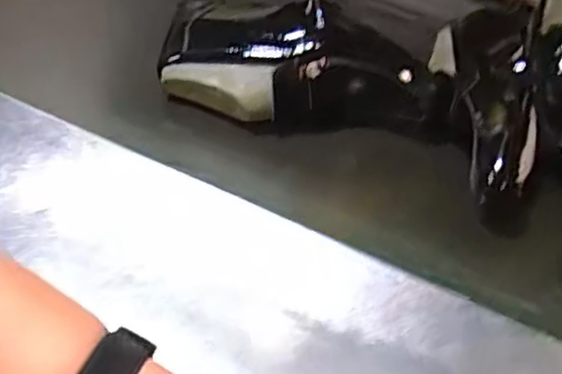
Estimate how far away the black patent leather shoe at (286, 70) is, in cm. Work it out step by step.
Edge pixels: (158, 66), (449, 81)
True size across the view ~ 29.9 cm
Size in pixels = sqrt((449 - 158)**2 + (81 - 66)**2) = 291 px
Focal length ~ 690 px
Depth = focal length * true size / size in pixels = 690 * 29.9 / 291 = 70.9 cm
